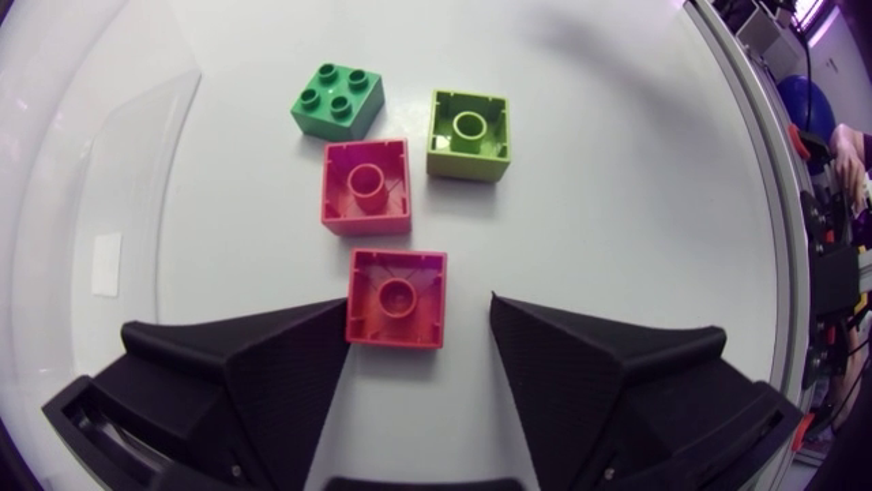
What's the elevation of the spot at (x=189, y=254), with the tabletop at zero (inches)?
0.0 inches.
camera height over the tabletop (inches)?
4.8 inches.
